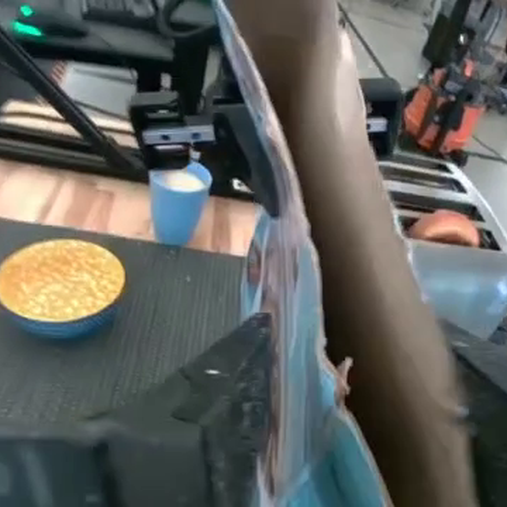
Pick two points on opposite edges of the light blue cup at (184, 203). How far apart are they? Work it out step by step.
Real span ≈ 7.1 cm
Opposite edges: (151, 205), (204, 203)
Span in pixels = √((204 − 151)² + (205 − 203)²) = 53 px
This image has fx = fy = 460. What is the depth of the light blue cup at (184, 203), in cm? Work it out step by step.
Depth = focal length × real span / span in pixels = 460 × 7.1 / 53 = 61.6 cm
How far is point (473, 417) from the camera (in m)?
0.08
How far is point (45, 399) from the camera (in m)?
0.43
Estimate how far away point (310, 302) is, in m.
0.09
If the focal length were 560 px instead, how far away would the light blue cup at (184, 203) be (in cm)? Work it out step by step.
Depth = focal length × real span / span in pixels = 560 × 7.1 / 53 = 75.0 cm
